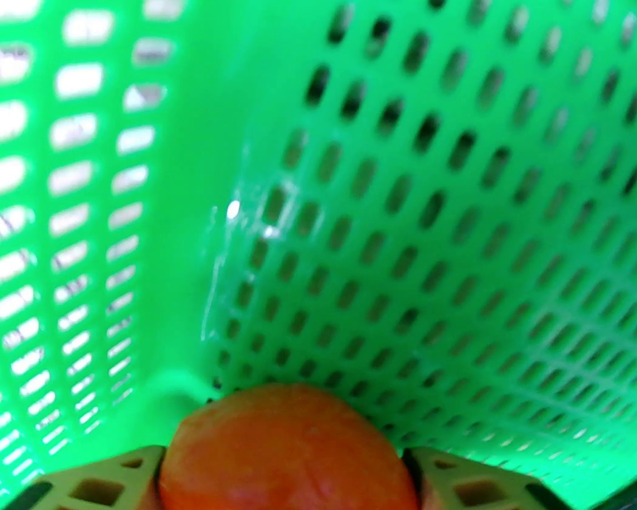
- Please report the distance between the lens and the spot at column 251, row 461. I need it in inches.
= 2.6
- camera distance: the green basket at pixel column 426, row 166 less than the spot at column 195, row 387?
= Yes.
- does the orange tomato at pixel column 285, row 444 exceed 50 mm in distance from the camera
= Yes.
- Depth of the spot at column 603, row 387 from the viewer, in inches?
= 3.2
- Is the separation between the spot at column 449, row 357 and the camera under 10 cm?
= Yes.
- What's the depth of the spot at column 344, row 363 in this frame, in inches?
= 3.7
